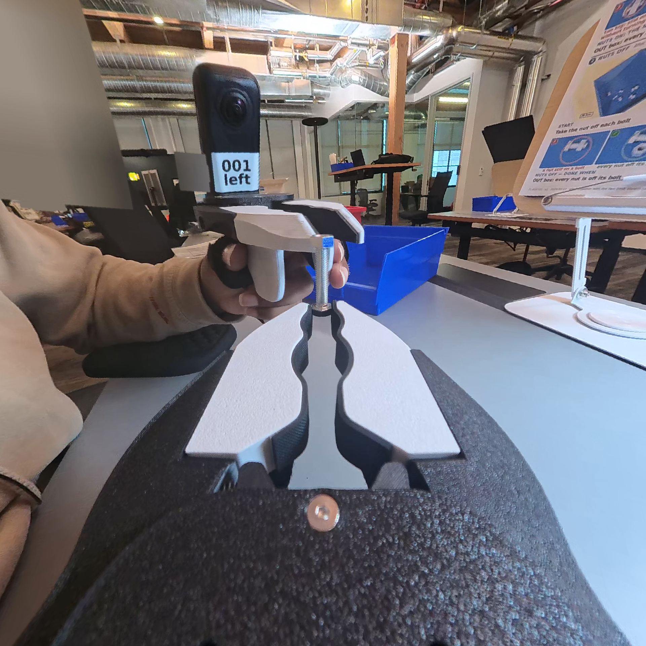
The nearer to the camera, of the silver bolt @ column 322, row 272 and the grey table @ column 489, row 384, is the silver bolt.
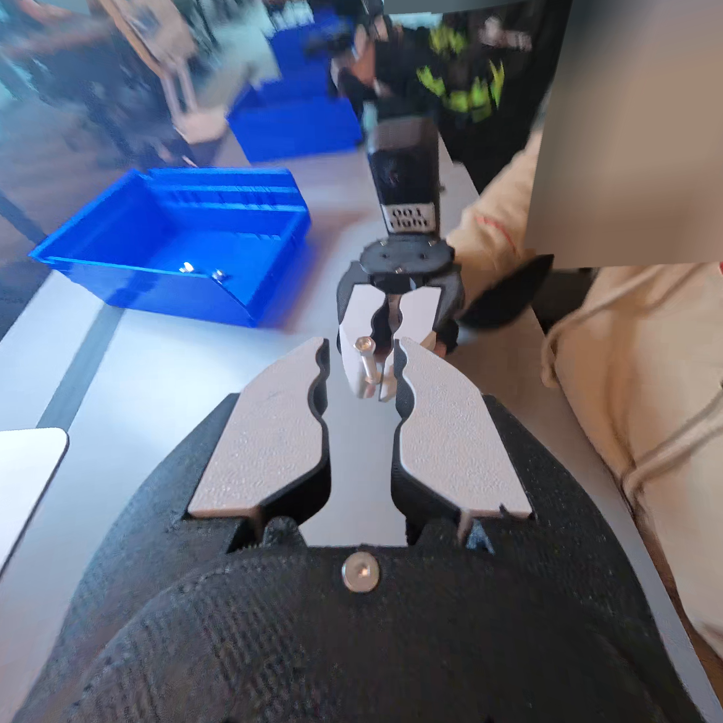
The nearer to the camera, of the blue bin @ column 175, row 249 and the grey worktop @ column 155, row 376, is the grey worktop.
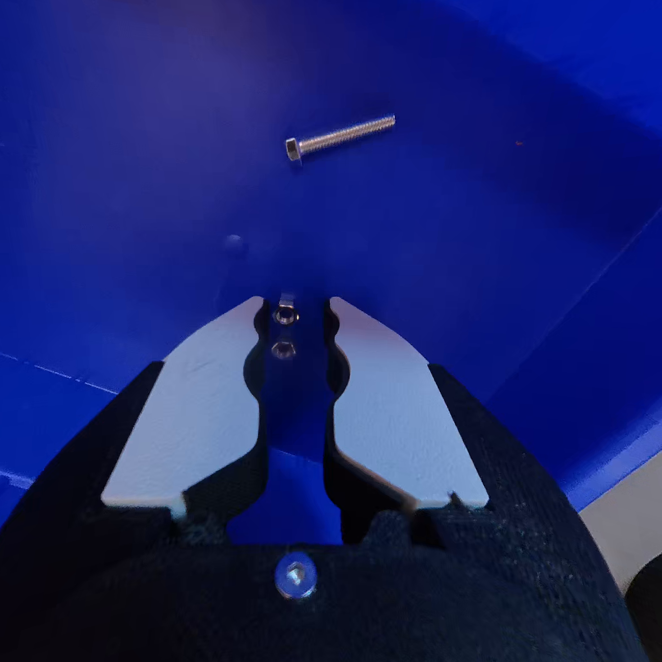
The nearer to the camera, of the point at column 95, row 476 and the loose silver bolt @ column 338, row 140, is the point at column 95, row 476.
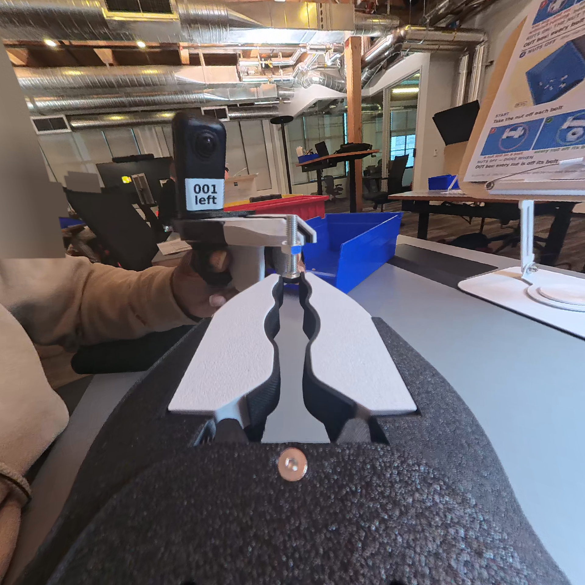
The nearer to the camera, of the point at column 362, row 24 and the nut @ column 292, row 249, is the nut @ column 292, row 249.
